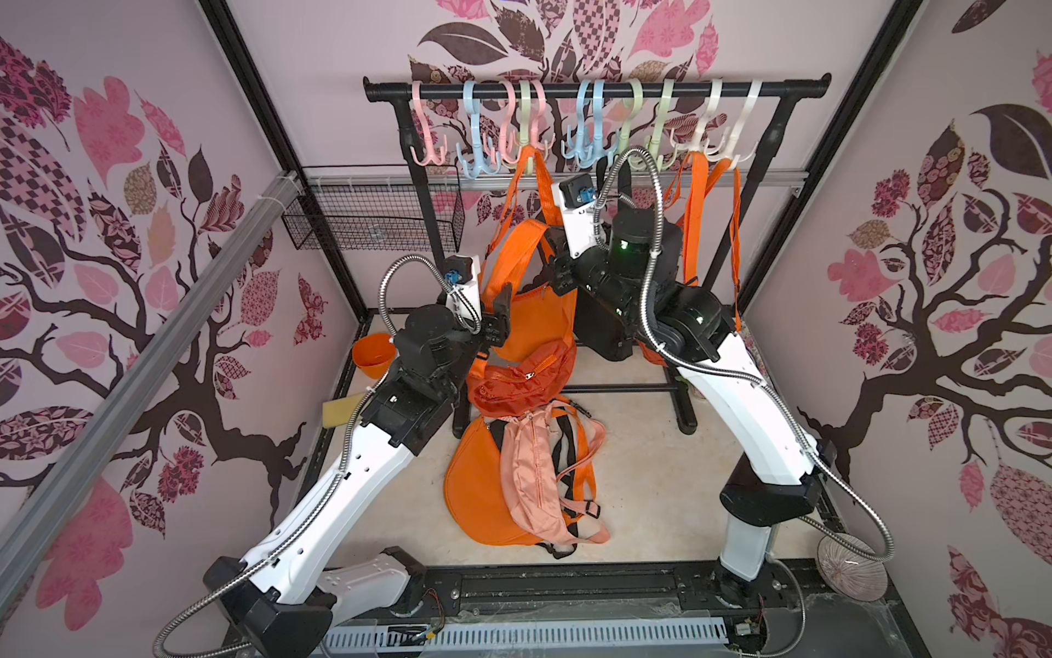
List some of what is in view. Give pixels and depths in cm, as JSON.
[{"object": "black wire basket", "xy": [427, 217], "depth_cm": 71.6}]
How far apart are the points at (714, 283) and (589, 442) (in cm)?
45.3
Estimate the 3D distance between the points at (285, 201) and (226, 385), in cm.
40.2
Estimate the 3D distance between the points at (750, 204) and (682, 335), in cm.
44.4
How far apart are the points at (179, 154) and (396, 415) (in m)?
0.59
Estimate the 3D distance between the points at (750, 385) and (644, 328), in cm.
13.4
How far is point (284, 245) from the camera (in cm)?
85.7
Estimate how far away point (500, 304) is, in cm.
57.1
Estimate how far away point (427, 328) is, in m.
0.45
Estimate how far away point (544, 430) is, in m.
0.91
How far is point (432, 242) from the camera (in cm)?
76.1
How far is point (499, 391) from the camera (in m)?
0.78
